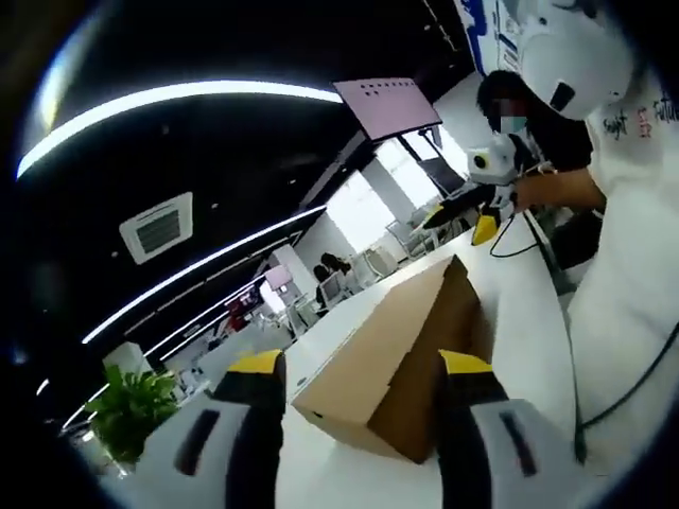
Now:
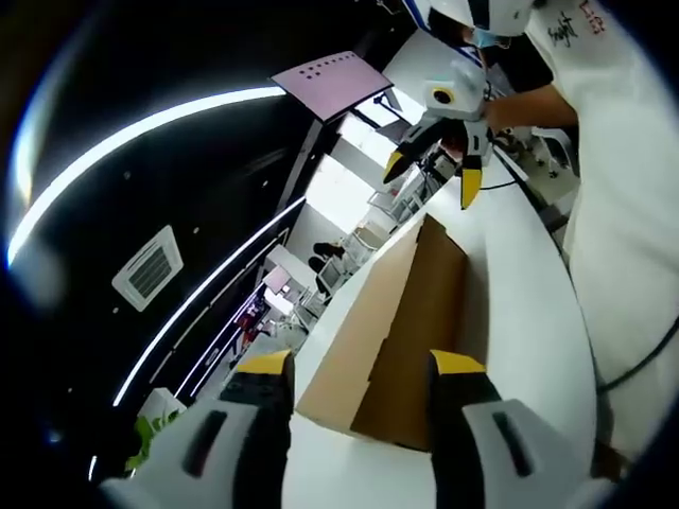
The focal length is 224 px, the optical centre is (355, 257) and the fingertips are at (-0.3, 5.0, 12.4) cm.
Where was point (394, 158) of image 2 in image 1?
[437, 208]
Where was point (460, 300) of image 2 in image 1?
[467, 340]
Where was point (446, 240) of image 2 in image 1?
[465, 282]
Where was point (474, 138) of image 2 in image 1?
[499, 196]
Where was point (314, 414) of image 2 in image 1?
[317, 410]
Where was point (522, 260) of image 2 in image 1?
[529, 315]
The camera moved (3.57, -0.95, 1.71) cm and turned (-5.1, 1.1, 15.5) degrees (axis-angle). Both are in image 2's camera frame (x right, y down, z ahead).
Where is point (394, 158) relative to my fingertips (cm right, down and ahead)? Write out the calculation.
In image 1: (437, 208)
Lens distortion: too large to triangulate
Depth ≈ 27.1 cm
Right of the camera ≈ 5.1 cm
Down from the camera ≈ -13.1 cm
Offset = (right, down, depth) - fingertips = (5.1, -13.1, 27.1) - (-0.3, 5.0, 12.4) = (5.4, -18.1, 14.7) cm
Would closing now pinch that exact spot? no
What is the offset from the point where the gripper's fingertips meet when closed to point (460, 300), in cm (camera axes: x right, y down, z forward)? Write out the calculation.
In image 1: (467, 340)
Lens distortion: too large to triangulate
Depth ≈ 26.3 cm
Right of the camera ≈ 13.6 cm
Down from the camera ≈ 5.5 cm
Offset = (right, down, depth) - fingertips = (13.6, 5.5, 26.3) - (-0.3, 5.0, 12.4) = (13.9, 0.5, 13.9) cm
Would closing now pinch that exact spot? no
